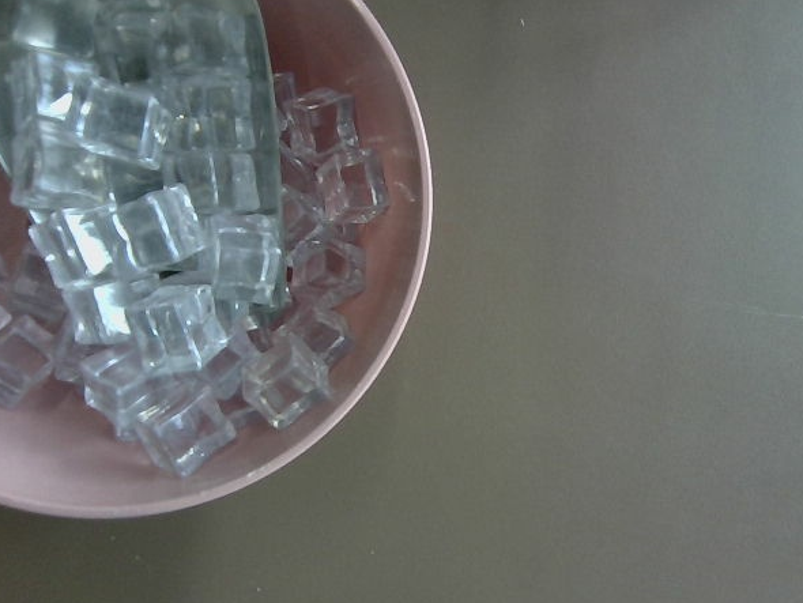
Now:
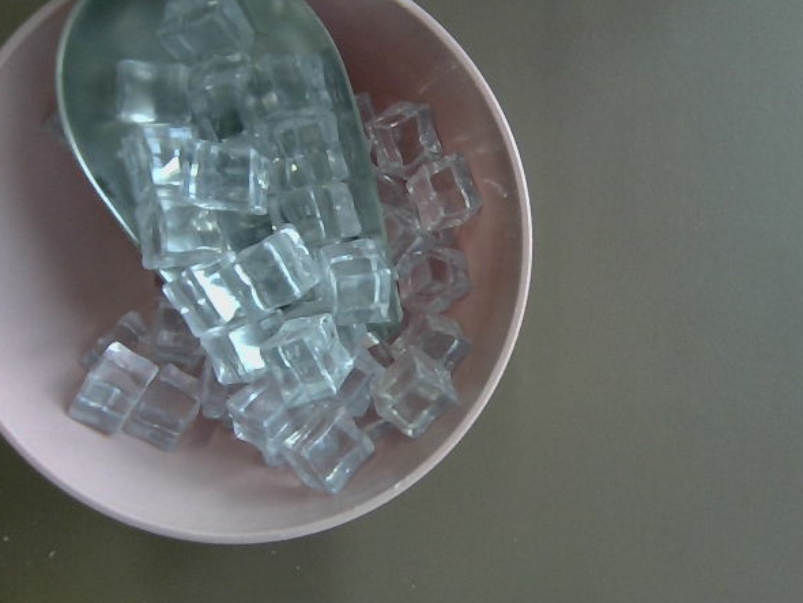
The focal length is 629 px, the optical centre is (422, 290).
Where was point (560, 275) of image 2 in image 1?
[456, 292]
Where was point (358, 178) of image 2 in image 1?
[263, 153]
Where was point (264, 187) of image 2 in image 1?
[161, 141]
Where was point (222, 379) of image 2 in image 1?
[80, 337]
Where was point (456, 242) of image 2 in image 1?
[358, 240]
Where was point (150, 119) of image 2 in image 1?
[47, 45]
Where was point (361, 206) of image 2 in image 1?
[263, 182]
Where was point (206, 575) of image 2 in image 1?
[31, 553]
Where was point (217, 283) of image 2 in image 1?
[89, 233]
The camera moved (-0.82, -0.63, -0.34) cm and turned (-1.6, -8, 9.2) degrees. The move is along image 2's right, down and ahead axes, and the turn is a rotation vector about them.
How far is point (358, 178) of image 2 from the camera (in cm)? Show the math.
Same point in image 1: (263, 153)
Lens distortion: small
With the camera's turn undone = (263, 153) rotated by (1.6, 8, -9.2) degrees = (332, 158)
Shift in x = 332 - 358 = -26 px
Pixels from centre = 332 - 422 = -90 px
Depth = (focal length * move right - pixels from centre * move ahead) / shift = (629 * (-0.82) - (-90) * (-0.34)) / (-26) = (-515.78 - 30.6) / (-26) = -546.38 / (-26) = 21.0 cm
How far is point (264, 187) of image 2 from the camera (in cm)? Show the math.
Same point in image 1: (161, 141)
Lens distortion: small
With the camera's turn undone = (161, 141) rotated by (1.6, 8, -9.2) degrees = (237, 165)
Shift in x = 237 - 264 = -27 px
Pixels from centre = 237 - 422 = -185 px
Depth = (focal length * move right - pixels from centre * move ahead) / shift = (629 * (-0.82) - (-185) * (-0.34)) / (-27) = (-515.78 - 62.9) / (-27) = -578.68 / (-27) = 21.4 cm
